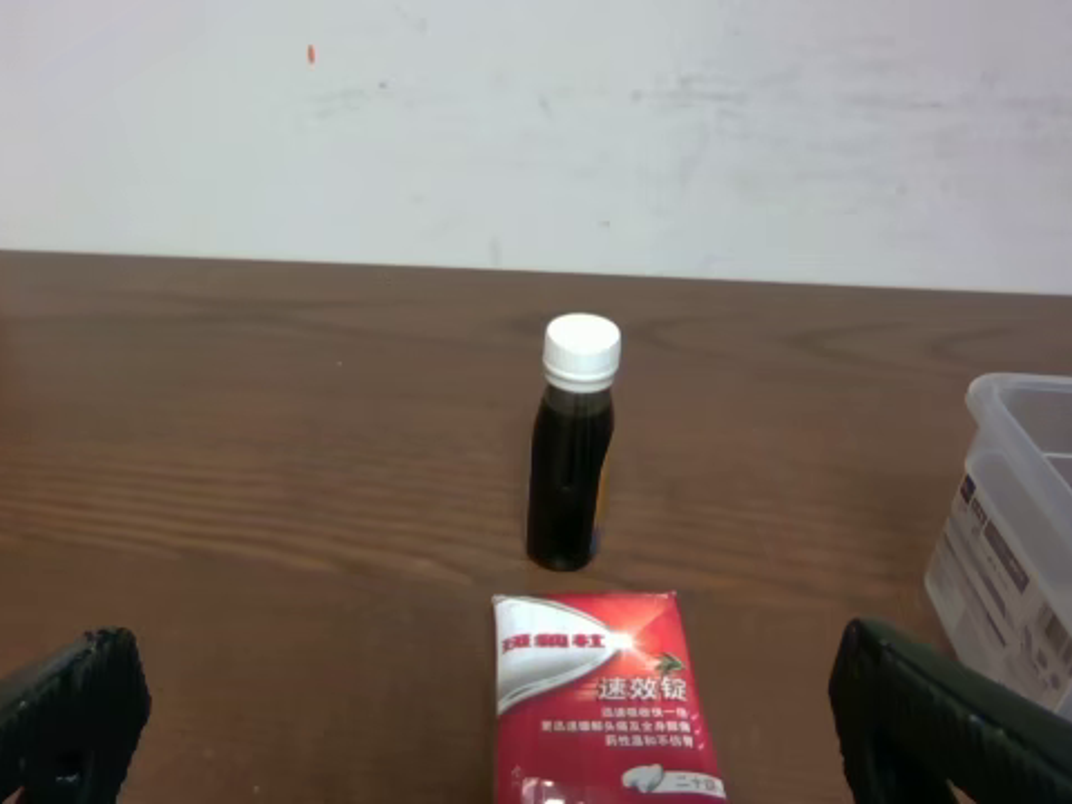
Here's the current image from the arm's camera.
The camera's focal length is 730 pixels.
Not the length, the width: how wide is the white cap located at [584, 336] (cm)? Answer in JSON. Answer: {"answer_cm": 2.9}
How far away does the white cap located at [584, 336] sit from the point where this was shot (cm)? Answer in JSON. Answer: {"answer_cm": 28.1}
